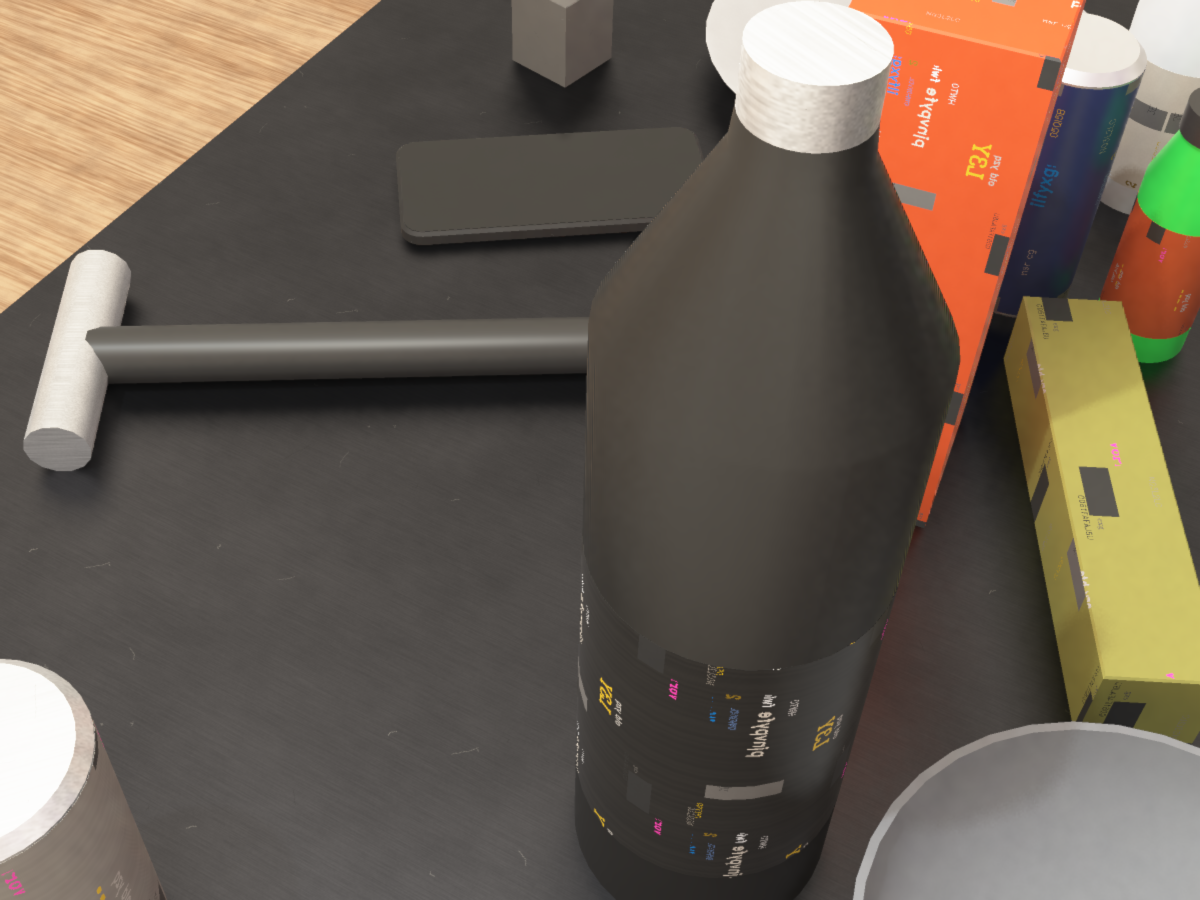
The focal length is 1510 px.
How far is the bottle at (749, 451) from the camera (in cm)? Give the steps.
True size: about 8.4 cm
Endpoints: (585, 446), (934, 457)
Apparent size = sqrt((934 - 585)^2 + (457 - 446)^2) = 349 px
Distance from the camera = focal length * true size / apparent size = 1510 * 8.4 / 349 = 36.3 cm
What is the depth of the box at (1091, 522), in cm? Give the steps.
True size: about 5.5 cm
Endpoints: (1037, 533), (1177, 506)
Apparent size = sqrt((1177 - 1037)^2 + (533 - 506)^2) = 143 px
Distance from the camera = focal length * true size / apparent size = 1510 * 5.5 / 143 = 58.1 cm
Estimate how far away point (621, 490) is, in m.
0.36
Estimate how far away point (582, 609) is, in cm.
42.8
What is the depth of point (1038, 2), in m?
0.48
